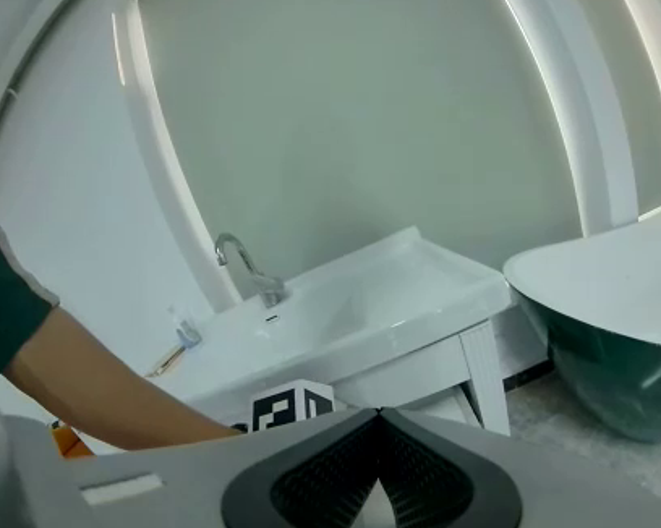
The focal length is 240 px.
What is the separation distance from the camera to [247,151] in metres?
0.906

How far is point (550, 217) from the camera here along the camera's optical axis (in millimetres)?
787

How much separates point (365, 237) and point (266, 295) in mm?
411

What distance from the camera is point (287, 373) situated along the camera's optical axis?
1.070 ft

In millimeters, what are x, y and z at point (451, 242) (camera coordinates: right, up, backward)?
(463, 94, -877)

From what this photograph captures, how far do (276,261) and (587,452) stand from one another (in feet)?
4.397

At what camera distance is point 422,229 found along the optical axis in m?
0.882

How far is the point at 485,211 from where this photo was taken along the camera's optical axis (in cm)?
83.1

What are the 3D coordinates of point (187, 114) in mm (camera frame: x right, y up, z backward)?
(-600, 608, -902)

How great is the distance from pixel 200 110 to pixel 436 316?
1129mm

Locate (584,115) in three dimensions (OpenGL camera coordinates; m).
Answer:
(0.919, 0.622, -0.565)

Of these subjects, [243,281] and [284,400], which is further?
[243,281]

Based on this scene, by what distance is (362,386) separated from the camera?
33.2 centimetres

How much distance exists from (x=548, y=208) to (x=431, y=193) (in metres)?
0.537

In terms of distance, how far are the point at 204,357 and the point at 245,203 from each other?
0.566 m

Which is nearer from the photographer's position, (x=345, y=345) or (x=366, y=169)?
(x=345, y=345)

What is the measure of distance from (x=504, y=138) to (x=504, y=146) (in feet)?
0.108

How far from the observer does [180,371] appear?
683 millimetres

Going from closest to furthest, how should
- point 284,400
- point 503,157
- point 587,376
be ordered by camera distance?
point 284,400
point 587,376
point 503,157

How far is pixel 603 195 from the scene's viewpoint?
1.973 feet

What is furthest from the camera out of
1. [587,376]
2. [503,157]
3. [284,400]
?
[503,157]

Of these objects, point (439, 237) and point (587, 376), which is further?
point (439, 237)

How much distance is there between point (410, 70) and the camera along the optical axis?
761 millimetres
